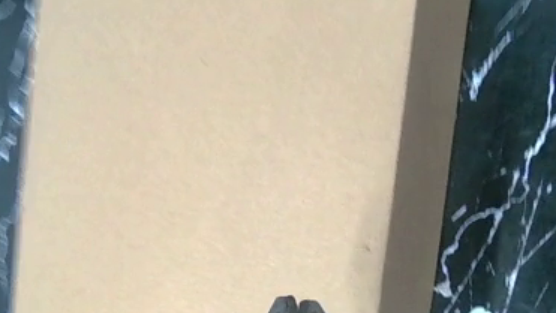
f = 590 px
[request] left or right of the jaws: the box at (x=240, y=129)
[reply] left
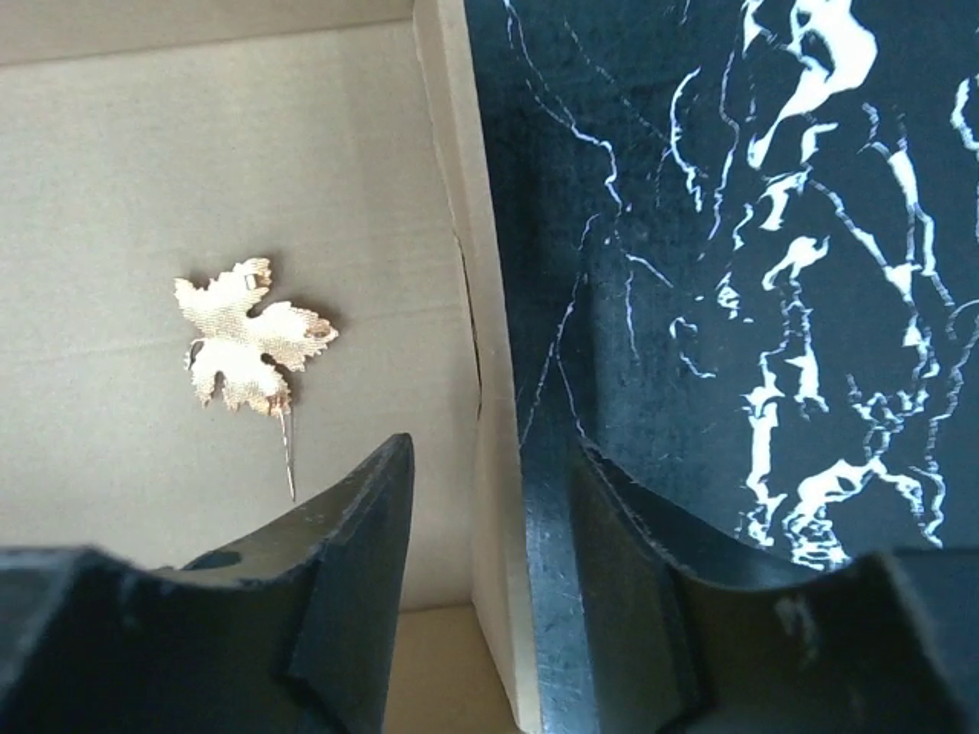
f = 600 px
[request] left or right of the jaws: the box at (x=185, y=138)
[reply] left
